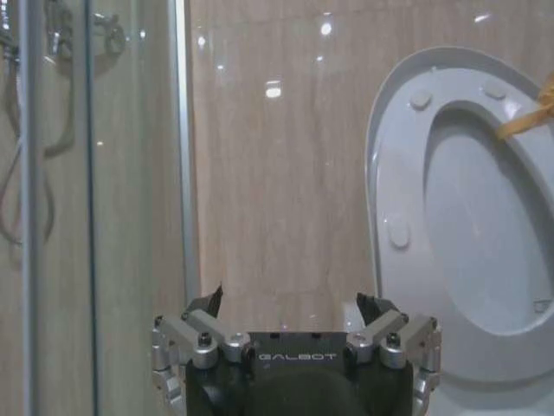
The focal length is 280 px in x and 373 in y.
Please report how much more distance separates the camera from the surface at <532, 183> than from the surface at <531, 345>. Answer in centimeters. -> approx. 7.1 centimeters
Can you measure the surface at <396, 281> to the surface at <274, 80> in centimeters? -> approx. 51.1 centimeters
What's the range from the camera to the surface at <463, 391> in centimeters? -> approx. 43.6 centimeters
